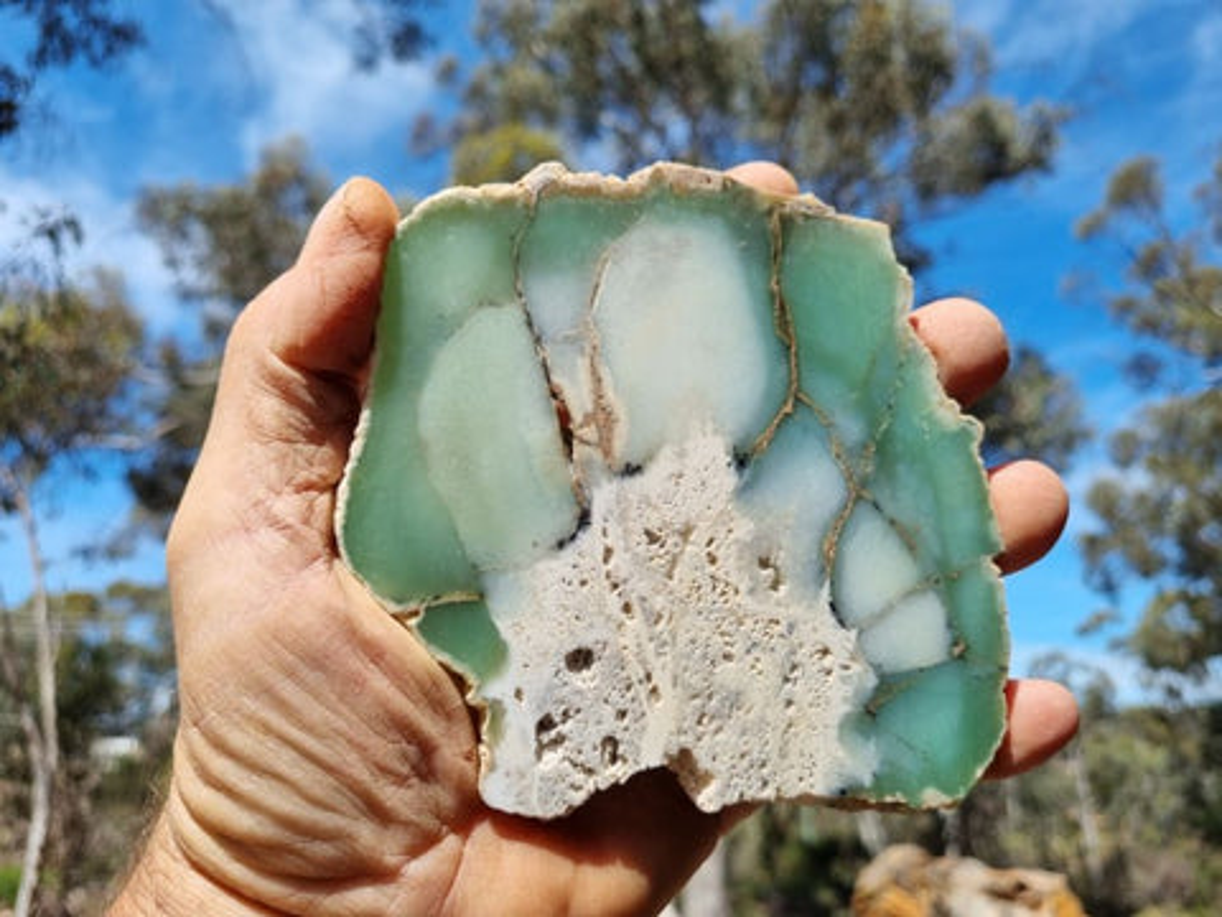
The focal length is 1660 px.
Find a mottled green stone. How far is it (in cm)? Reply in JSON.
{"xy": [678, 497], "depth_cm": 28.0}
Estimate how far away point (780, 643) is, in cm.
28.4
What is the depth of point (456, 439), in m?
0.272
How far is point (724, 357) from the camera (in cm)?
28.3
